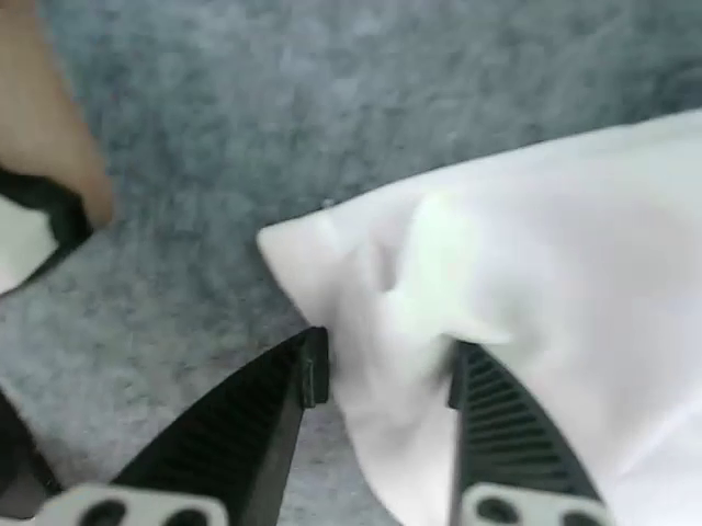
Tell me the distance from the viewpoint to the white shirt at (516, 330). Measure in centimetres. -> 10.7cm
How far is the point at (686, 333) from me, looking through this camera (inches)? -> 4.2in
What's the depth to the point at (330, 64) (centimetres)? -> 8.2cm
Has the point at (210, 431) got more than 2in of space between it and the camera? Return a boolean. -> true
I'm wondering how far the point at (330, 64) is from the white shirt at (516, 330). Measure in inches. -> 2.6in
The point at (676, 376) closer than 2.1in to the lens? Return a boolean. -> false
